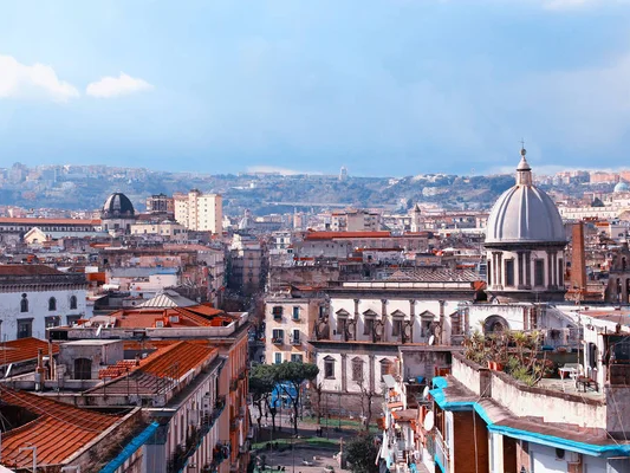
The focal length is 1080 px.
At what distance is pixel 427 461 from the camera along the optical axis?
26621mm

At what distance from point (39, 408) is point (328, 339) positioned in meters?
51.7

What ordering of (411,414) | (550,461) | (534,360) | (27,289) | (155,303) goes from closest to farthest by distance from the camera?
(550,461), (534,360), (411,414), (155,303), (27,289)

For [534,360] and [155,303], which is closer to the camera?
[534,360]

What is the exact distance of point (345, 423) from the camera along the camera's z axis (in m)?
69.2

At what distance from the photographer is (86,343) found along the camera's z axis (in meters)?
33.3

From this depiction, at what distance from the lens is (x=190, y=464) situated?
2972 centimetres

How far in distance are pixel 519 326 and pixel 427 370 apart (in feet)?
62.9

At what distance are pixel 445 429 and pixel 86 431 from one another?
7.15 metres

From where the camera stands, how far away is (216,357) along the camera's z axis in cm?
3894

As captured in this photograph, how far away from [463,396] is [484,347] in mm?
3848

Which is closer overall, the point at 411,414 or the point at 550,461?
the point at 550,461

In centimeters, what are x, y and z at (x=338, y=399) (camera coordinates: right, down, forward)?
(155, 1066, 7058)

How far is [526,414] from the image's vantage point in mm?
17470

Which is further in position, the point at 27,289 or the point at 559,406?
the point at 27,289

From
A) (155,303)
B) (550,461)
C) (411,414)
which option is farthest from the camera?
(155,303)

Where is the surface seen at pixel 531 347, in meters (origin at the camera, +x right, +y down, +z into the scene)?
(4.73, 2.42, 23.59)

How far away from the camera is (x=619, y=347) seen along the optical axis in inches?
643

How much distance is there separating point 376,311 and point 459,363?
48.3 m

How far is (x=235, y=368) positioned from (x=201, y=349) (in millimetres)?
6340

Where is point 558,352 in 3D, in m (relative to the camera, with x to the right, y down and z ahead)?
(5.37, 2.57, 23.77)

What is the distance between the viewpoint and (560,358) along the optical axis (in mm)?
23410

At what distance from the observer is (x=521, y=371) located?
20444mm
